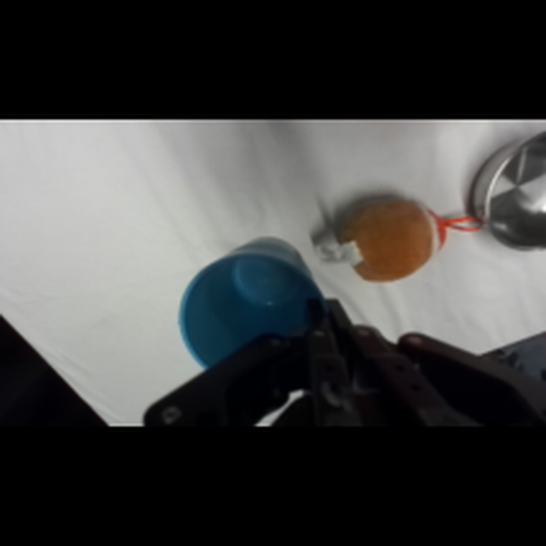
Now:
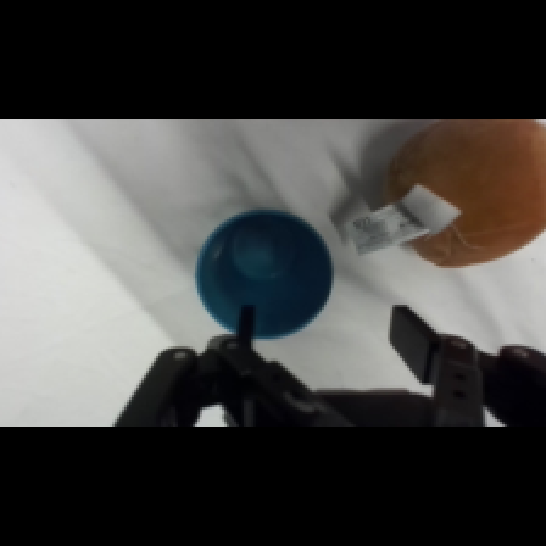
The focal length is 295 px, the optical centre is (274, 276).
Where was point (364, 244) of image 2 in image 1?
[324, 260]
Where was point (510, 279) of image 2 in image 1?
[413, 292]
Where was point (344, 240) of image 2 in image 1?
[316, 254]
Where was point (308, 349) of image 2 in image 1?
hidden
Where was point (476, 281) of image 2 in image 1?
[392, 290]
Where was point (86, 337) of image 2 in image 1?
[149, 282]
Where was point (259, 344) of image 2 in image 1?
hidden
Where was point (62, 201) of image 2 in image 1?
[153, 200]
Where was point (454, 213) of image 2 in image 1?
[360, 259]
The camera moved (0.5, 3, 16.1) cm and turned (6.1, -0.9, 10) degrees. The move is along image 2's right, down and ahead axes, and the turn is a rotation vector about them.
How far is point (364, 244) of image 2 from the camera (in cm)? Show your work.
Match in image 1: (324, 260)
Lens distortion: small
With the camera's turn undone = (324, 260) rotated by (-6.1, 0.9, -10) degrees = (328, 282)
Shift in y = 282 − 244 = 38 px
Pixels from centre = 282 − 276 = 6 px
Depth = (focal length × move down − pixels from centre × move ahead) ÷ shift = (295 × 3 − 6 × 16.1) ÷ 38 = (885 − 96.6) ÷ 38 = 788.4 ÷ 38 = 20.7 cm
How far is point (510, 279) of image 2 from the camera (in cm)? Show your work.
Match in image 1: (413, 292)
Lens distortion: small
With the camera's turn undone = (413, 292) rotated by (-6.1, 0.9, -10) degrees = (423, 299)
Shift in x = 423 − 510 = -87 px
Pixels from centre = 423 − 274 = 149 px
Depth = (focal length × move right − pixels from centre × move ahead) ÷ shift = (295 × 0.5 − 149 × 16.1) ÷ (-87) = (147.5 − 2398.9) ÷ (-87) = -2251.4 ÷ (-87) = 25.9 cm
